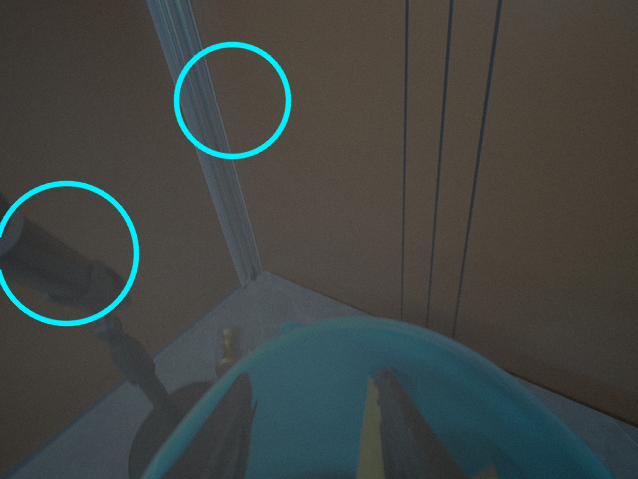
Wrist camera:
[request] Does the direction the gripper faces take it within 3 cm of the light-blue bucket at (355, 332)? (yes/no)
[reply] no
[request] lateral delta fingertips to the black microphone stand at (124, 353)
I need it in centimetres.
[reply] left: 17.2 cm
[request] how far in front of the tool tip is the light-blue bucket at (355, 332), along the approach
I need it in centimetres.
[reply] about 7.8 cm
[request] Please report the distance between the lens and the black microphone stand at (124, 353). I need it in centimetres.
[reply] about 23.9 cm
